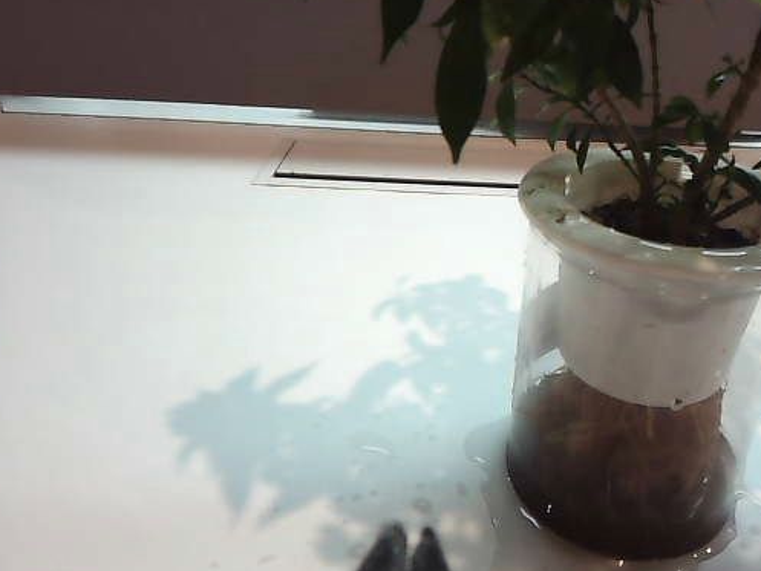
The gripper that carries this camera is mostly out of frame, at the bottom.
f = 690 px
how far is the hand from the plant at (648,351) at the finger tips
Answer in centimetres. Round it. ~16cm
